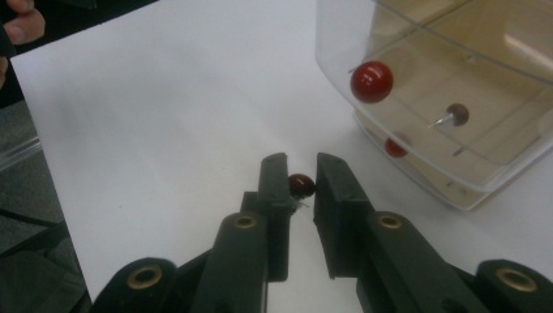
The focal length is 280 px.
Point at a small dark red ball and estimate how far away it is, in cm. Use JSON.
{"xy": [371, 82], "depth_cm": 11.4}
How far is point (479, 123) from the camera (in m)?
0.100
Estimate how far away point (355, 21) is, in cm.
12.0
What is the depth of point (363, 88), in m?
0.116
